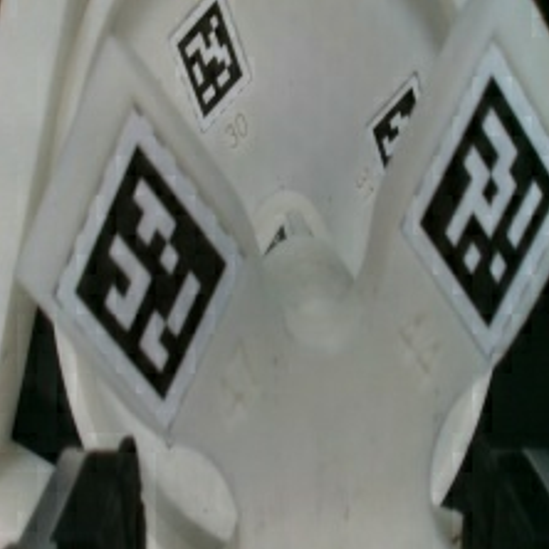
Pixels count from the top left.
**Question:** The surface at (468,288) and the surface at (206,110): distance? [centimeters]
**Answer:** Around 12.4 cm

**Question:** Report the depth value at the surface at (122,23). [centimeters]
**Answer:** Around 15.9 cm

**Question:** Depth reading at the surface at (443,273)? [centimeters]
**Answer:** Around 7.7 cm

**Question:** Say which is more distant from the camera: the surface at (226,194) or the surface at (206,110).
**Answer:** The surface at (206,110)

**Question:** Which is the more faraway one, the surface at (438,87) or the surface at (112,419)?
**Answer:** The surface at (112,419)

